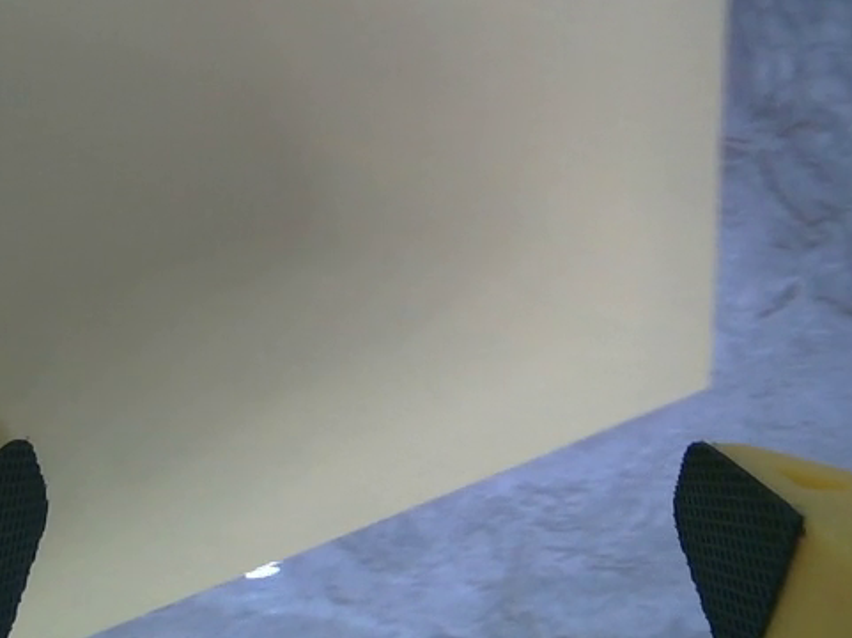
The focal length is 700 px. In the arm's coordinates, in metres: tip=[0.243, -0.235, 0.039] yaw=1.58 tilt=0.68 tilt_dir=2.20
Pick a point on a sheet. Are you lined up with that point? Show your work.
Sheet: pixel (305, 149)
Spot straight below the gripper: (259, 416)
Gap right in the image: about 0.008 m
Gap up in the image: about 0.045 m
Image right, in the arm's axes = (cos(yaw), sin(yaw)) = (cos(1.58), sin(1.58)) = (-0.009, 1.000)
Image up, in the arm's axes = (-sin(yaw), cos(yaw)) = (-1.000, -0.009)
Move = gap right * image right + gap up * image up = 0.008 * (-0.009, 1.000) + 0.045 * (-1.000, -0.009) = (-0.045, 0.008) m
Target = tip + move = (0.243, -0.235) + (-0.045, 0.008) = (0.198, -0.227) m
Distance to move = sqrt((-0.045)^2 + 0.008^2) = 0.046 m
Lined up (within 0.02 m)? 0.046 >= 0.02, so no
